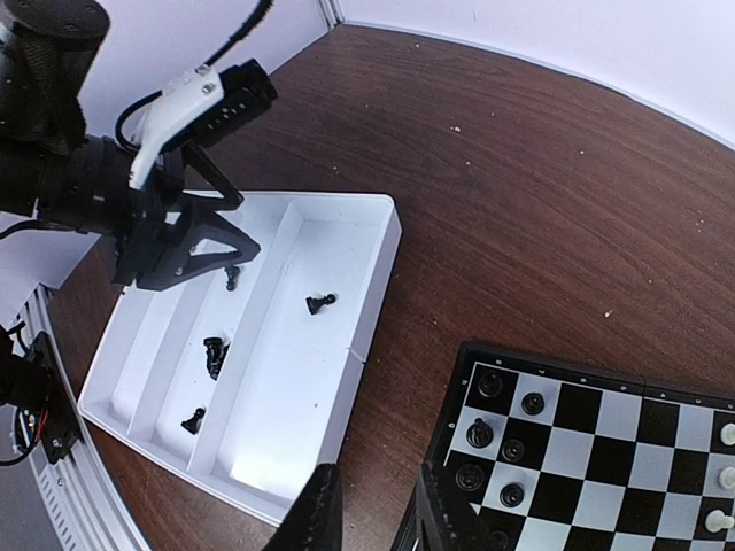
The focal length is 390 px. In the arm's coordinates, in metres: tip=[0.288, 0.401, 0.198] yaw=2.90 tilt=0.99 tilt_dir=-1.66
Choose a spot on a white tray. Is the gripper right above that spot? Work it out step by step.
White tray: pixel (279, 402)
Where the gripper would land: (443, 485)
Gap right in the picture ≈ -0.126 m
Gap up in the picture ≈ 0.069 m
Picture right, in the arm's axes = (cos(yaw), sin(yaw)) = (cos(2.90), sin(2.90)) = (-0.971, 0.239)
Picture up, in the arm's axes = (-sin(yaw), cos(yaw)) = (-0.239, -0.971)
Move = gap right × picture right + gap up × picture up = -0.126 × (-0.971, 0.239) + 0.069 × (-0.239, -0.971) = (0.106, -0.097) m
Target = tip + move = (0.288, 0.401) + (0.106, -0.097) = (0.394, 0.304) m
Distance to move = √(0.106² + (-0.097)²) = 0.144 m
Lined up (within 0.02 m)? 0.144 ≥ 0.02, so no
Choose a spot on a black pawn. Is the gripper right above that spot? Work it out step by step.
Black pawn: pixel (480, 431)
Where the gripper would land: (443, 485)
Gap right in the picture ≈ 0.028 m
Gap up in the picture ≈ 0.035 m
Picture right, in the arm's axes = (cos(yaw), sin(yaw)) = (cos(2.90), sin(2.90)) = (-0.971, 0.239)
Picture up, in the arm's axes = (-sin(yaw), cos(yaw)) = (-0.239, -0.971)
Move = gap right × picture right + gap up × picture up = 0.028 × (-0.971, 0.239) + 0.035 × (-0.239, -0.971) = (-0.036, -0.027) m
Target = tip + move = (0.288, 0.401) + (-0.036, -0.027) = (0.252, 0.374) m
Distance to move = √((-0.036)² + (-0.027)²) = 0.045 m
Lined up (within 0.02 m)? 0.045 ≥ 0.02, so no
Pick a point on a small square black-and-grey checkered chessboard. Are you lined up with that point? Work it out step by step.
Small square black-and-grey checkered chessboard: pixel (624, 459)
Where the gripper would land: (443, 485)
Gap right in the picture ≈ 0.126 m
Gap up in the picture ≈ -0.002 m
Picture right, in the arm's axes = (cos(yaw), sin(yaw)) = (cos(2.90), sin(2.90)) = (-0.971, 0.239)
Picture up, in the arm's axes = (-sin(yaw), cos(yaw)) = (-0.239, -0.971)
Move = gap right × picture right + gap up × picture up = 0.126 × (-0.971, 0.239) + (-0.002) × (-0.239, -0.971) = (-0.122, 0.032) m
Target = tip + move = (0.288, 0.401) + (-0.122, 0.032) = (0.166, 0.433) m
Distance to move = √((-0.122)² + 0.032²) = 0.126 m
Lined up (within 0.02 m)? 0.126 ≥ 0.02, so no
